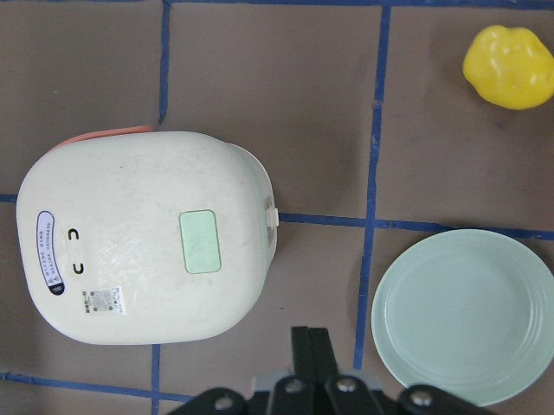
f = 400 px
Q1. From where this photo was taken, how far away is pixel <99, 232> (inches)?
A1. 11.2 inches.

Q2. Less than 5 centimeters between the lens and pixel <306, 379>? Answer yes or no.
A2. No.

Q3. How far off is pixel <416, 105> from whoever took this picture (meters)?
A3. 0.435 meters.

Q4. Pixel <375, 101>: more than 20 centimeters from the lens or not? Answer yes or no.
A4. Yes.

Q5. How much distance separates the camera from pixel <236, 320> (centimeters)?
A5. 30.3 centimeters.

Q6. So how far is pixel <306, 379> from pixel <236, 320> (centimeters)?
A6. 19.3 centimeters.

